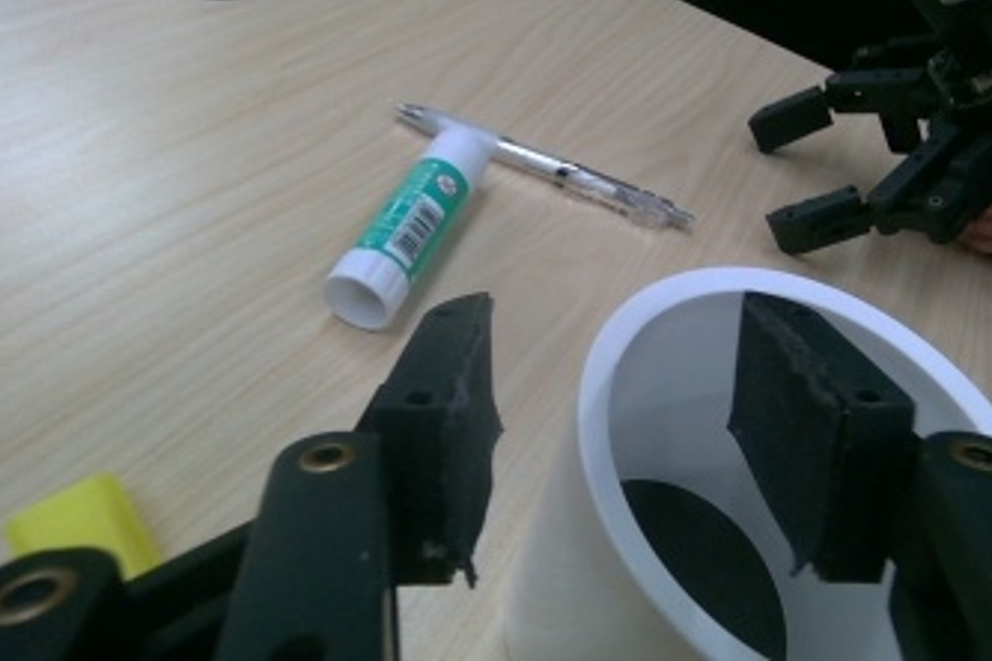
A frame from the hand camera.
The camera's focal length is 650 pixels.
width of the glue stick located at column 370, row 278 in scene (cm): 2.3
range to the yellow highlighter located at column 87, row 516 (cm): 15.5
